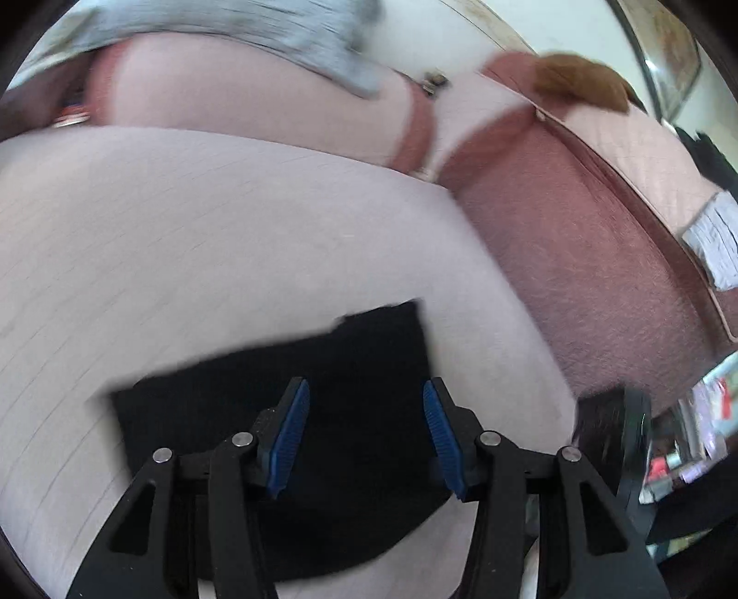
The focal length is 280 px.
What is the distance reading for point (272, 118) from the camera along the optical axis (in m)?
0.44

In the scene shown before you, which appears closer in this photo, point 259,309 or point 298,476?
point 298,476

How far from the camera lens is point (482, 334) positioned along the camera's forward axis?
38.2cm

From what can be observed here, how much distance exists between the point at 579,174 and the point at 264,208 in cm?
64.3

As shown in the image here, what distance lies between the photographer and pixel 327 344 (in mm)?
253

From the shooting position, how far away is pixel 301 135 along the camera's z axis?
0.48 m

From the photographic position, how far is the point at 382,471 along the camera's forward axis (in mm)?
199

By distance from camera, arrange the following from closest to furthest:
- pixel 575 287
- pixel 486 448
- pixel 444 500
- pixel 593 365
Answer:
pixel 486 448 → pixel 444 500 → pixel 593 365 → pixel 575 287

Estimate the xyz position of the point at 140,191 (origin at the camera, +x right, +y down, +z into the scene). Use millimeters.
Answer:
(-277, -142, 241)

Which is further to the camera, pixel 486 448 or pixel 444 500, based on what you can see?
pixel 444 500

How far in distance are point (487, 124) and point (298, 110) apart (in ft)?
1.48

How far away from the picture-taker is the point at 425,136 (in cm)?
58.9

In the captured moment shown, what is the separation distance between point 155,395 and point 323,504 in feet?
0.47

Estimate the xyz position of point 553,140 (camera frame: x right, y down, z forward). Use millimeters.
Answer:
(460, -415, 499)

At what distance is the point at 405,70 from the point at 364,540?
3.291ft

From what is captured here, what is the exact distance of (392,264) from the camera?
374mm

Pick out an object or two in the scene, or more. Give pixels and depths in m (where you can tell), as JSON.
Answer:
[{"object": "black pants", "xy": [276, 369]}, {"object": "rust-pink blanket", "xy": [576, 258], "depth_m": 0.464}, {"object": "pale quilted bed cover", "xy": [185, 230], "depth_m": 0.249}]

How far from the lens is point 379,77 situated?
46.5 centimetres
